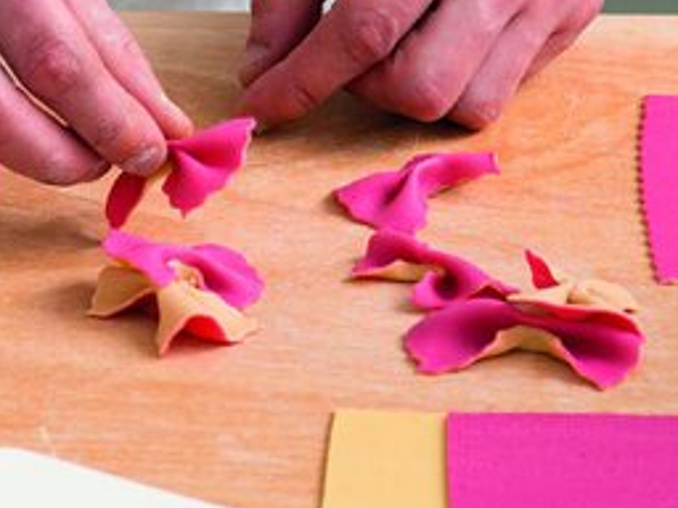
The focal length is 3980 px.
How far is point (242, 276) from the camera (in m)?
1.31
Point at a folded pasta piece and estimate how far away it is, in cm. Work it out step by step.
Pixel: (536, 329)
Edge pixels: (406, 334), (636, 326)
Span in pixels = sqrt((636 - 406)^2 + (334 - 326)^2) = 230 px
True span ≈ 7.3 cm
Depth = focal length * true span / span in pixels = 3980 * 7.3 / 230 = 126.3 cm
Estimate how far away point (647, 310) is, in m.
1.29
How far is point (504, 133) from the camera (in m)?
1.41
